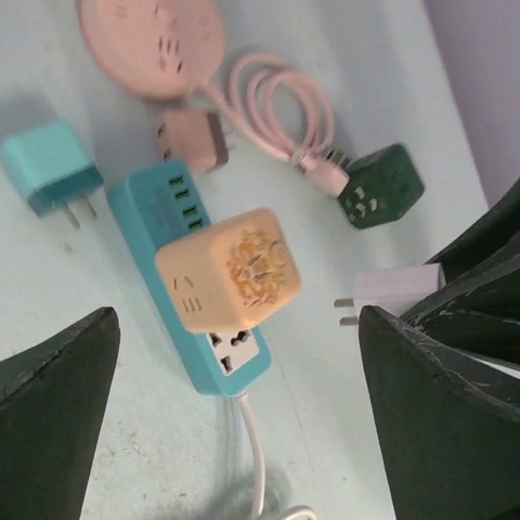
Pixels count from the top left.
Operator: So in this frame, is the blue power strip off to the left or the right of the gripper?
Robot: Left.
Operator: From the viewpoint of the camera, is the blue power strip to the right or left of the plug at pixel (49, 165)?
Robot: Right.
